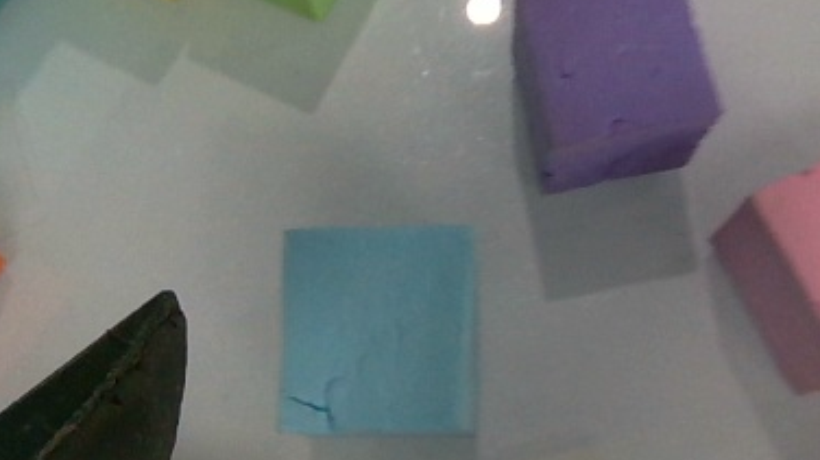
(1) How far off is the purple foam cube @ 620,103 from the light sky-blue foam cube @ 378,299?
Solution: 9.8 centimetres
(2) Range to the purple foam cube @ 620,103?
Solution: 27.9 centimetres
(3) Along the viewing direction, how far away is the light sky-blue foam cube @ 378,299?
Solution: 26.0 centimetres
